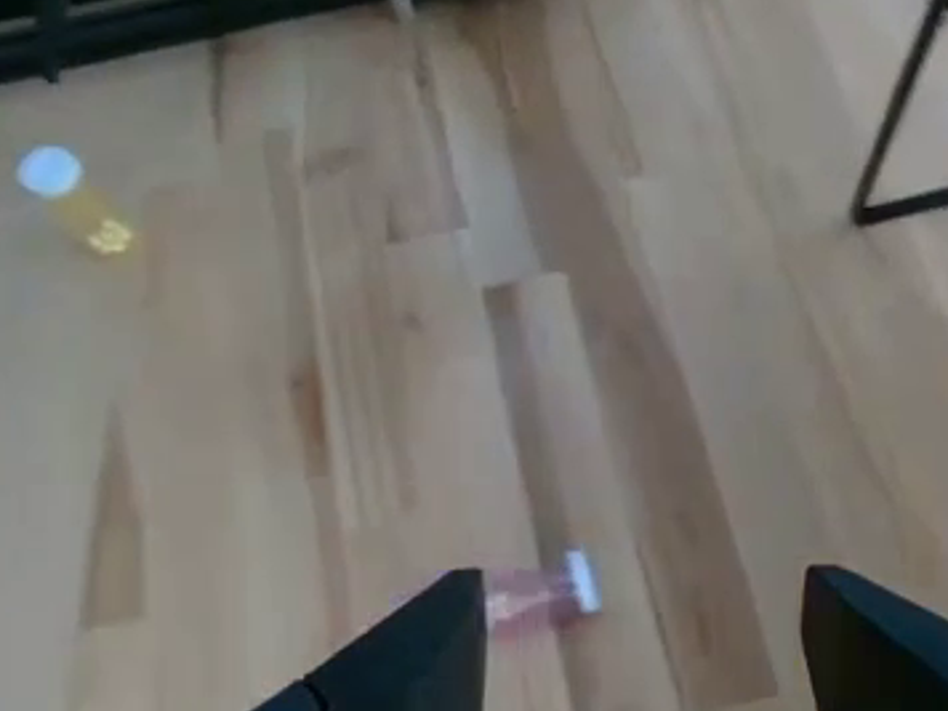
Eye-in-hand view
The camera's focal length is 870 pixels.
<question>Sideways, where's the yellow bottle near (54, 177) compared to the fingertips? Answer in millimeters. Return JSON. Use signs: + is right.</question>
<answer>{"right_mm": -264}</answer>
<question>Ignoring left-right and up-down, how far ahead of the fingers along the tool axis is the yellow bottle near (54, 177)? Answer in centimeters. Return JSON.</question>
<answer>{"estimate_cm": 33.9}</answer>
